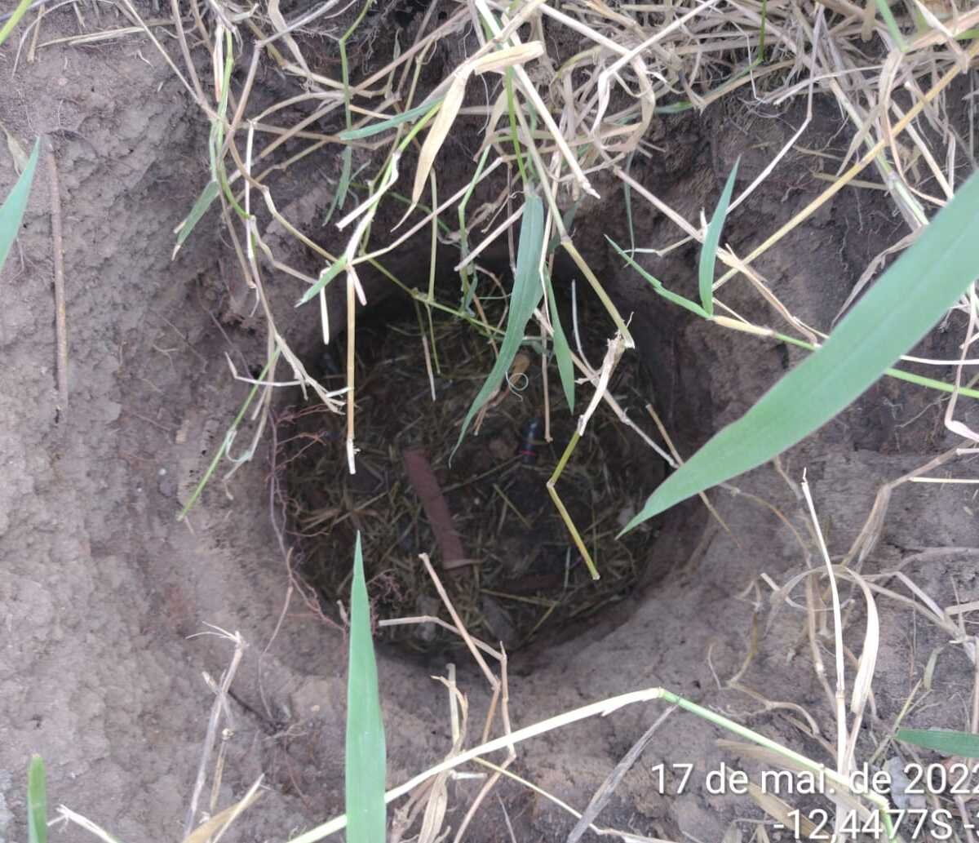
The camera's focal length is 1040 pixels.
(1) what is distance of the green grass blade seen at (517, 303) to the camera
Answer in a sentence.
Solution: The estimated depth of the green grass blade seen at (517, 303) from the camera is 18.4 inches.
